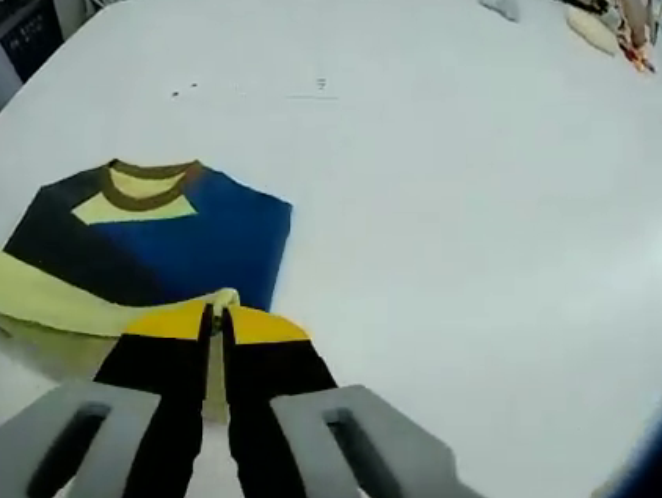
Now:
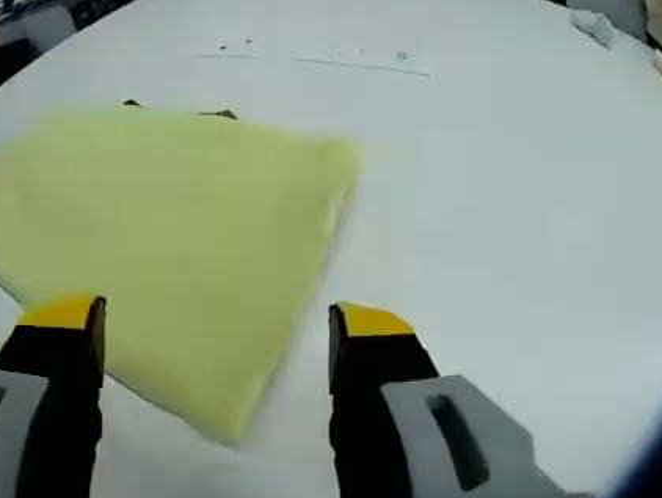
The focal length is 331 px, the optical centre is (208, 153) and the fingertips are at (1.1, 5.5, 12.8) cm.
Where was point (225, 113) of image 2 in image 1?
[195, 163]
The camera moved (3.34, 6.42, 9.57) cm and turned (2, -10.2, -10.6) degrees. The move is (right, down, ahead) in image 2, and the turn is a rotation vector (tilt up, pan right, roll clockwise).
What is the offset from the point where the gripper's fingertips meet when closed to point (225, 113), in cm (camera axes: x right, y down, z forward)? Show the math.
Match in image 1: (195, 163)
Lens distortion: small
Corrected for the turn = (195, 163) rotated by (-2, 10.2, 10.6) degrees = (251, 178)
Parallax in y = 178 - 113 = 65 px
Pixels from centre = 178 - 153 = 25 px
Depth = (focal length * move down - pixels from centre * move ahead) / parallax = (331 * 6.42 - 25 * 9.57) / 65 = (2125.02 - 239.25) / 65 = 1885.77 / 65 = 29.0 cm
Right of the camera = (x - centre x) * depth / focal length = (225 - 208) * 29.0 / 331 = 1.5 cm
Down from the camera = (y - centre y) * depth / focal length = (113 - 153) * 29.0 / 331 = -3.5 cm
From the fingertips = (right, down, depth) - fingertips = (1.5, -3.5, 29.0) - (1.1, 5.5, 12.8) = (0.4, -9.0, 16.2) cm
Between the fingers? no
